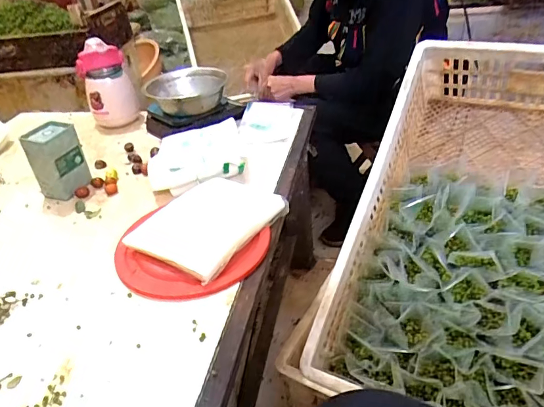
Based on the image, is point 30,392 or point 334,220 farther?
point 334,220

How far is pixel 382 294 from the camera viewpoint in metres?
0.685

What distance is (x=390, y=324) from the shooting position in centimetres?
66.9

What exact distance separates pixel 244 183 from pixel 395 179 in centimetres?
29.7

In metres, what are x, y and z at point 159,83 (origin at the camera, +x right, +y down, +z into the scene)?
(-0.267, -0.287, 1.037)

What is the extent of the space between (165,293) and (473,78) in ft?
2.320

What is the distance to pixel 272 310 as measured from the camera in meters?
1.128

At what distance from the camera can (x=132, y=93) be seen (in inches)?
43.07

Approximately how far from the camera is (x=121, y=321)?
0.552 metres

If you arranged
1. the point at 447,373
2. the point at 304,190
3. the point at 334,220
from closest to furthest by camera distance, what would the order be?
the point at 447,373, the point at 304,190, the point at 334,220

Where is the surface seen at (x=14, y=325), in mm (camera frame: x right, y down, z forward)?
(-335, 159, 566)

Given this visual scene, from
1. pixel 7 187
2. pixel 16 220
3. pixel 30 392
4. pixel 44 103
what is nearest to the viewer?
pixel 30 392

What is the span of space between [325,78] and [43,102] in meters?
1.289

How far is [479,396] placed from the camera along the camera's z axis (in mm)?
607

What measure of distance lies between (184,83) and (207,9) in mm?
1340

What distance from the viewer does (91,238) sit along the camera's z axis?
70.5 centimetres

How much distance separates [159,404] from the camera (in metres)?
0.452

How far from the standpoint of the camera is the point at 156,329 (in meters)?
0.532

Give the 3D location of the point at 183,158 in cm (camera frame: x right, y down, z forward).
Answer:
(-16.2, -8.2, 79.7)

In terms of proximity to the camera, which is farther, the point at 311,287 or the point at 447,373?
the point at 311,287

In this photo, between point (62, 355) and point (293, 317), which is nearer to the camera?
point (62, 355)

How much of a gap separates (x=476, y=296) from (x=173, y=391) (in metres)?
0.485

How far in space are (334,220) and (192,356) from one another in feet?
2.966
